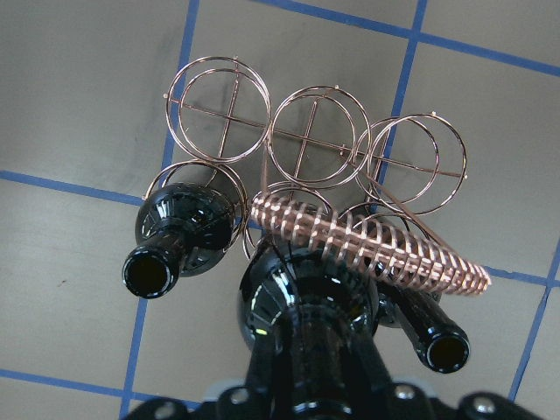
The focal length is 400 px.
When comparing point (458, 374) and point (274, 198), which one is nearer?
point (274, 198)

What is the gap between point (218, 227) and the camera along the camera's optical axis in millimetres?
293

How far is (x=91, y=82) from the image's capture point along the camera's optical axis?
42.8 centimetres

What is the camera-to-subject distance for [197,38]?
0.425m

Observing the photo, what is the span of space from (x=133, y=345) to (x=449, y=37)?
50.0 cm

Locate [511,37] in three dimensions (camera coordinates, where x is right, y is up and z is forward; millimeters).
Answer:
(246, 185, 437)

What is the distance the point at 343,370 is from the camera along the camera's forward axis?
0.128 metres

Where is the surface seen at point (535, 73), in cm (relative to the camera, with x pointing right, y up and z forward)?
(27.7, 14.9, 44.4)

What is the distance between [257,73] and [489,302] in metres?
0.383

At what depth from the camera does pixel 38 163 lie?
1.444ft

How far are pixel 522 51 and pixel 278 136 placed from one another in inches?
11.14

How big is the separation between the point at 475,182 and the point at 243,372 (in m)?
0.354

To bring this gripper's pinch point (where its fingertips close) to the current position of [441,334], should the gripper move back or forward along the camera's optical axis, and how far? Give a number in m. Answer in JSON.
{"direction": "forward", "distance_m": 0.064}

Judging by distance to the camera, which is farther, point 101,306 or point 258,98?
point 101,306

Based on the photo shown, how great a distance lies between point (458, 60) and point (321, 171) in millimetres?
190

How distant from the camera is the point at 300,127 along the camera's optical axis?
444 mm

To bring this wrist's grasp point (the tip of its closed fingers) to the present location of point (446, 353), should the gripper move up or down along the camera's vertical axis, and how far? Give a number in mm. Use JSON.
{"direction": "down", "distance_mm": 22}

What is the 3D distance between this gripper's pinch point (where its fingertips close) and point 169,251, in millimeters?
98

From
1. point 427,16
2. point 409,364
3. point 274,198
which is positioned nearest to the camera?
point 274,198

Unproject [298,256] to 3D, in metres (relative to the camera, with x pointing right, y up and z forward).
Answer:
(0.007, -0.024, 0.199)

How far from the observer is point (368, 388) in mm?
115

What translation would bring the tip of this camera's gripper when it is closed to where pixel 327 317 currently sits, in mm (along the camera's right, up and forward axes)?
(7, 15, 7)

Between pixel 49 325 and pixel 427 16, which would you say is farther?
pixel 49 325

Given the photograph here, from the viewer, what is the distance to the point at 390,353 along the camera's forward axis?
494 mm

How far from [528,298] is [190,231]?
0.433 meters

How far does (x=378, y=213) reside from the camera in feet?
1.436

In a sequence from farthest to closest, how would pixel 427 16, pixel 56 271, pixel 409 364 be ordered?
1. pixel 409 364
2. pixel 56 271
3. pixel 427 16
